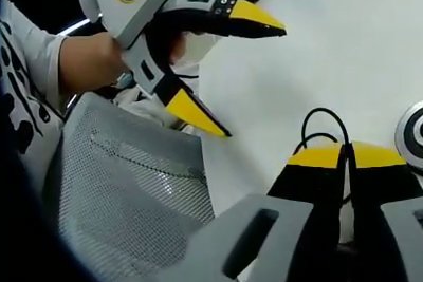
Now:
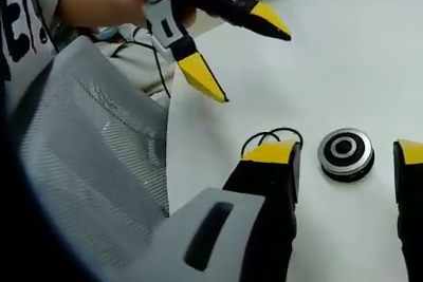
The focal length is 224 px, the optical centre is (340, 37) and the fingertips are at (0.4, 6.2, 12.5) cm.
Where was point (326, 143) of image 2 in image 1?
[404, 127]
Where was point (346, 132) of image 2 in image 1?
out of view
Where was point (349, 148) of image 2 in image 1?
out of view
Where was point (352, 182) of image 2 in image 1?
out of view
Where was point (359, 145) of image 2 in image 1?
out of view
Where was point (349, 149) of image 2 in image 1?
out of view
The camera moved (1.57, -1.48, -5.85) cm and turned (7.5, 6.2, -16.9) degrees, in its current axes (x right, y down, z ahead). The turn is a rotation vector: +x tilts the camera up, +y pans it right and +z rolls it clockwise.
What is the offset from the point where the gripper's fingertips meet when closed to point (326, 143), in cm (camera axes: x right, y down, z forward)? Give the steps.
Same point in image 1: (404, 127)
Lens distortion: noticeable, but triangulation still works here
Corrected for the turn = (404, 127) rotated by (-7.5, -6.2, 16.9) degrees = (348, 173)
Shift in y = 173 - 143 = 30 px
Pixels from centre = 173 - 37 = 136 px
Depth = (focal length · move down - pixels from centre · move ahead) / shift = (224 · (-1.48) - 136 · (-5.85)) / 30 = (-331.52 - (-795.6)) / 30 = 464.08 / 30 = 15.5 cm
Right of the camera ≈ -1.1 cm
Down from the camera ≈ 7.9 cm
From the fingertips = (right, down, depth) - fingertips = (-1.1, 7.9, 15.5) - (0.4, 6.2, 12.5) = (-1.5, 1.7, 3.0) cm
Between the fingers? no
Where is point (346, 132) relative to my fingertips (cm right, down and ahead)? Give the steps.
Same point in image 1: out of view, so can't triangulate
Estimated depth ≈ 16.4 cm
Right of the camera ≈ 0.4 cm
Down from the camera ≈ 7.4 cm
From the fingertips = (right, down, depth) - fingertips = (0.4, 7.4, 16.4) - (0.4, 6.2, 12.5) = (0.0, 1.2, 3.9) cm
Between the fingers? no
